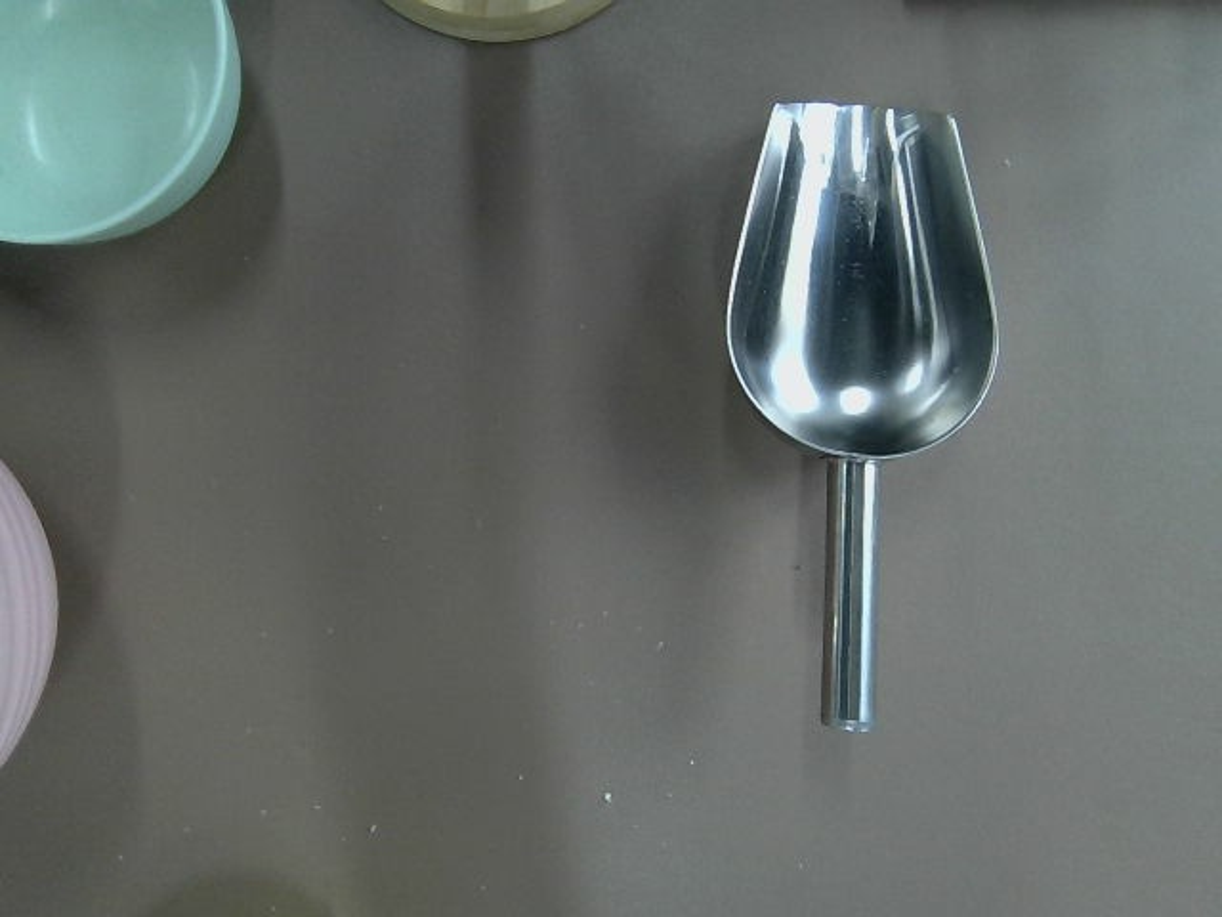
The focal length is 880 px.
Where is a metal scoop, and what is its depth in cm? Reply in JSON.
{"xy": [858, 363], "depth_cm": 33.0}
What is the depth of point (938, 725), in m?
0.358
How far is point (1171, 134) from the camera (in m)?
0.354
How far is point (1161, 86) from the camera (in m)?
0.353
